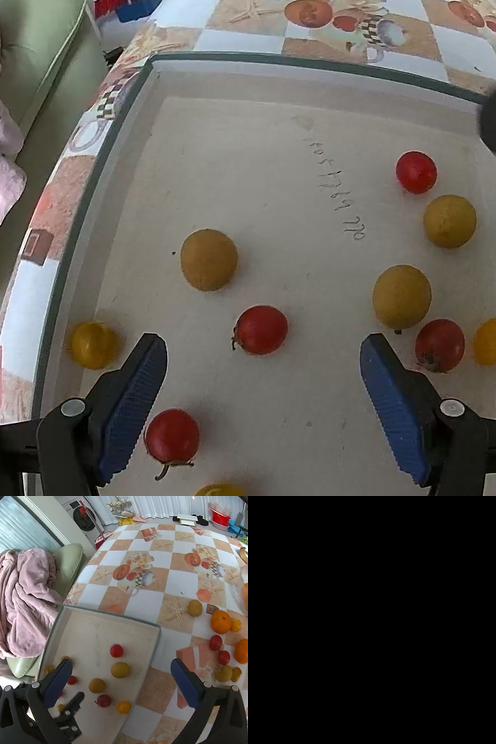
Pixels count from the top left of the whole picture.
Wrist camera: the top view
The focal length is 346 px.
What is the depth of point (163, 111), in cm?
19.4
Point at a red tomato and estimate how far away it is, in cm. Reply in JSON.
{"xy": [261, 330], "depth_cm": 13.1}
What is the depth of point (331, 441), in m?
0.128
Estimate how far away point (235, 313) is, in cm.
14.9
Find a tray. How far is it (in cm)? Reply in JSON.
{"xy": [142, 89], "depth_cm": 16.8}
